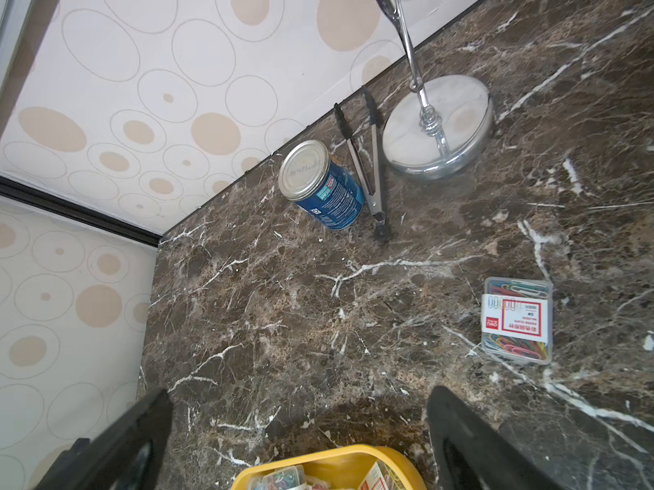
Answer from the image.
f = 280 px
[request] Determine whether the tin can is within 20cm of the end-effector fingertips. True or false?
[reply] false
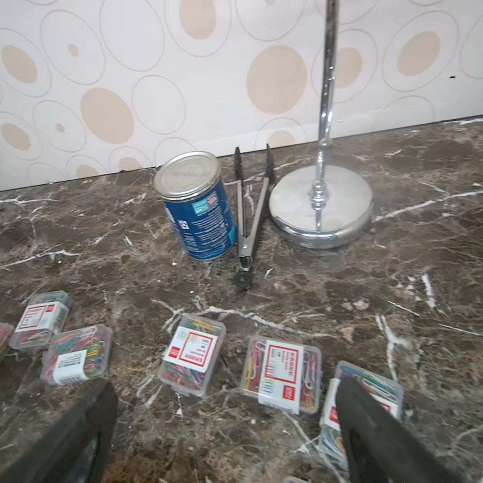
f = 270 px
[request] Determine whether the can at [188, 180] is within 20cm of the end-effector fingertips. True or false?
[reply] false
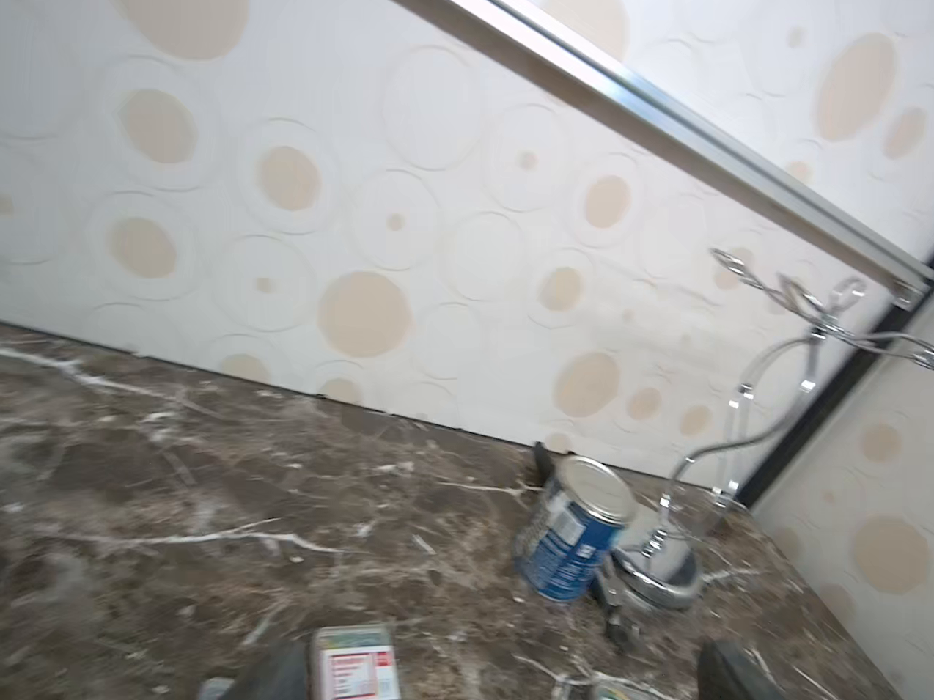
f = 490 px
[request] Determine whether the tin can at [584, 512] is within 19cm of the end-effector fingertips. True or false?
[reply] false
